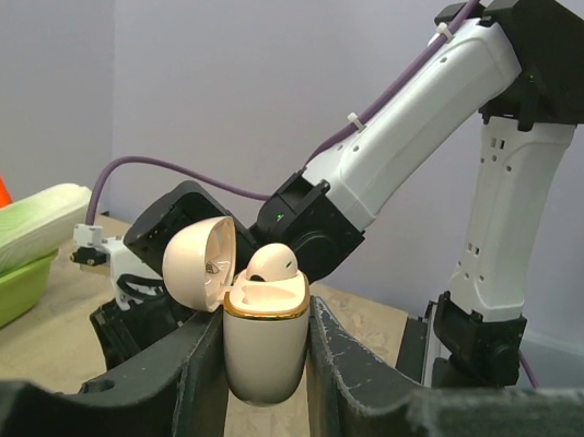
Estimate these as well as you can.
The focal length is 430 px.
[INFO] true distance point 545,292 to the charging case at 263,349: 74.0 cm
[INFO] depth reading for point 84,59: 83.1 cm
[INFO] closer to viewer point 39,69 vs the charging case at 263,349: the charging case at 263,349
[INFO] Distance (point 329,298, point 84,59): 65.2 cm
[INFO] direct distance point 363,347–point 39,69: 84.6 cm
